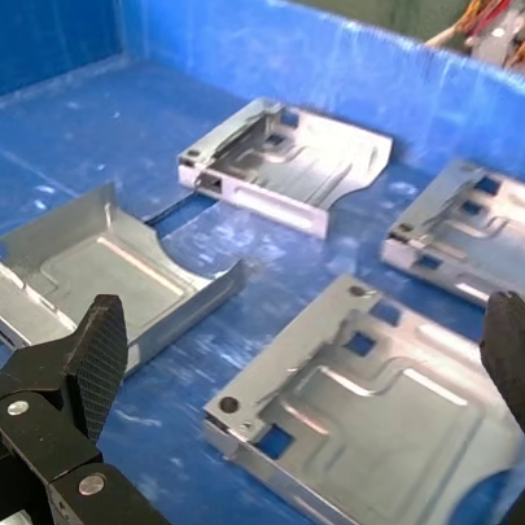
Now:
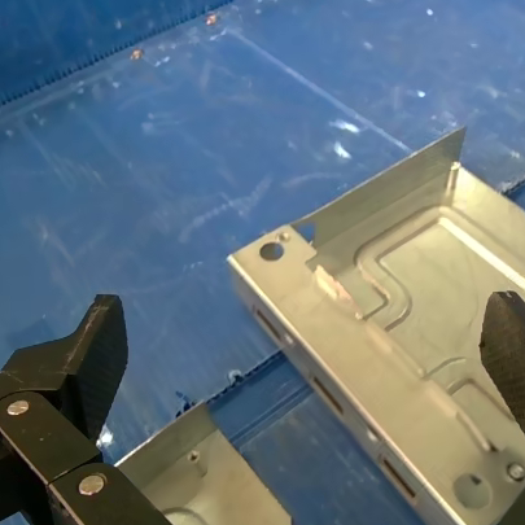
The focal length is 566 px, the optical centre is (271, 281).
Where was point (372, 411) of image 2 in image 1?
[22, 331]
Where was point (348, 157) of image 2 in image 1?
[43, 208]
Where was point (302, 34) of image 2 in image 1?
[22, 129]
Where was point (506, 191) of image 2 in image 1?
[147, 221]
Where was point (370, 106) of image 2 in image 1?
[64, 176]
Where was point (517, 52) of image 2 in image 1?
[171, 139]
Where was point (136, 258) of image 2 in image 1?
out of view
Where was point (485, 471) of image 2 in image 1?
hidden
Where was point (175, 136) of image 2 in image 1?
out of view
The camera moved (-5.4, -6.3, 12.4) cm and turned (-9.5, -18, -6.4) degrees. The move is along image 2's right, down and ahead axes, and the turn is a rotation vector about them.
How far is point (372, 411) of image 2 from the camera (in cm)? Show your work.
In image 1: (22, 331)
Lens distortion: small
Without the rotation = (22, 331) rotated by (9.5, 18, 6.4) degrees = (215, 220)
Shift in y = 220 - 411 = -191 px
Pixels from centre = 220 - 281 = -61 px
Depth = (focal length * move down - pixels from centre * move ahead) / shift = (566 * (-6.3) - (-61) * 12.4) / (-191) = (-3565.8 - (-756.4)) / (-191) = -2809.4 / (-191) = 14.7 cm
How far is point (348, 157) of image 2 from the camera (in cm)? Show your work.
In image 1: (43, 208)
Lens distortion: small
Without the rotation = (43, 208) rotated by (9.5, 18, 6.4) degrees = (242, 103)
Shift in x = 242 - 348 = -106 px
Pixels from centre = 242 - 271 = -29 px
Depth = (focal length * move right - pixels from centre * move ahead) / shift = (566 * (-5.4) - (-29) * 12.4) / (-106) = (-3056.4 - (-359.6)) / (-106) = -2696.8 / (-106) = 25.4 cm
